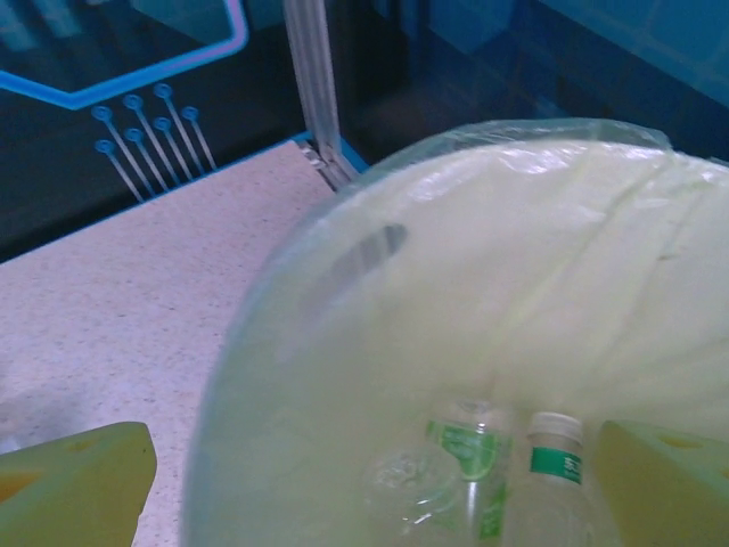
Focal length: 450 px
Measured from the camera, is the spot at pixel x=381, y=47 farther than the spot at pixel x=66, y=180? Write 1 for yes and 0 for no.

0

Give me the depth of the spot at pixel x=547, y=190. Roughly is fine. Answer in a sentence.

The spot at pixel x=547, y=190 appears at a camera distance of 0.20 meters.

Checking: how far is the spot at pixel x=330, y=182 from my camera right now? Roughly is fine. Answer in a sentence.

The spot at pixel x=330, y=182 appears at a camera distance of 0.61 meters.

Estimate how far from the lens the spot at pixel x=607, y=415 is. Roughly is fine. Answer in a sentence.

The image puts the spot at pixel x=607, y=415 at a depth of 0.29 meters.

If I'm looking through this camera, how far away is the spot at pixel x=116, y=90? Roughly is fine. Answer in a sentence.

The camera's distance to the spot at pixel x=116, y=90 comes out to 0.50 meters.

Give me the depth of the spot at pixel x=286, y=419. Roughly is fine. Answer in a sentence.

Measured from the camera, the spot at pixel x=286, y=419 is 0.19 meters away.

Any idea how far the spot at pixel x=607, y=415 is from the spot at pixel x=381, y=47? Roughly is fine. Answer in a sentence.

The spot at pixel x=607, y=415 and the spot at pixel x=381, y=47 sit about 0.39 meters from each other.

